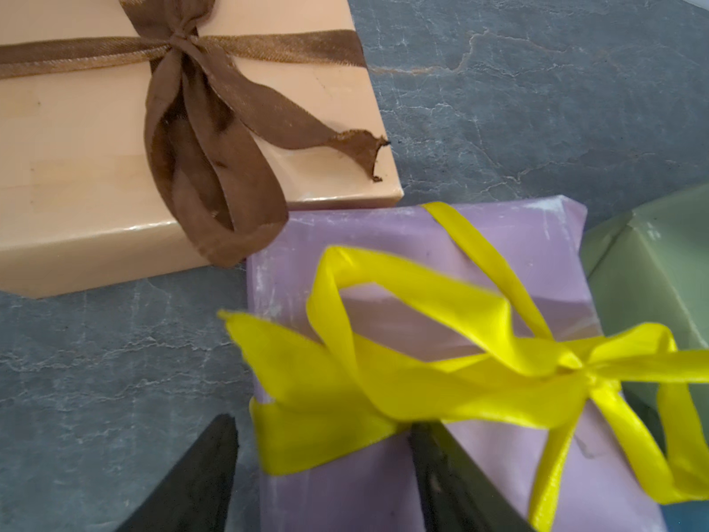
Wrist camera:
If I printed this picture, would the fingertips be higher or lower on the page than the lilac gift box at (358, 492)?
In the picture, the fingertips appear higher than the lilac gift box at (358, 492).
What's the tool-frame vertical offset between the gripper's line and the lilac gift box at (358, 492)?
In the eye-in-hand camera, the up/down gap between the gripper's aim and the lilac gift box at (358, 492) is 6 millimetres down.
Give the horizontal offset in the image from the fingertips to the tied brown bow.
The left/right displacement of the tied brown bow relative to the tool tip is 41 millimetres to the left.
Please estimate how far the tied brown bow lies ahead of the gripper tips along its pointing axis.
Measured along the approach axis, the fingertips are short of the tied brown bow by 63 millimetres.
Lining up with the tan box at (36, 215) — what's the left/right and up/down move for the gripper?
The horizontal and vertical correction to target the tan box at (36, 215) is 94 millimetres to the left and 56 millimetres up.
